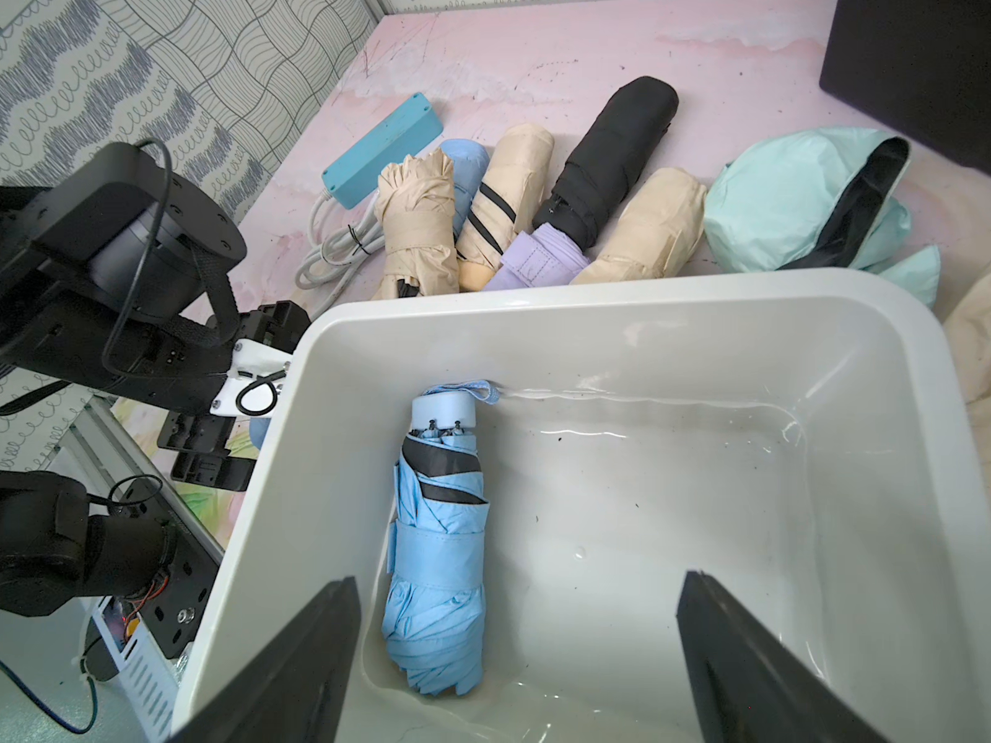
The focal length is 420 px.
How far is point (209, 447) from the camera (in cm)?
29.0
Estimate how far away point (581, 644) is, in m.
0.263
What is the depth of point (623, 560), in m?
0.273
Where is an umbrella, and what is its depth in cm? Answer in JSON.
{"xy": [435, 612], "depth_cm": 24.9}
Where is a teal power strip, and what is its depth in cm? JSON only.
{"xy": [410, 127], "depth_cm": 50.1}
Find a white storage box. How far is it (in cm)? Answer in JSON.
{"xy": [728, 426], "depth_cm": 28.2}
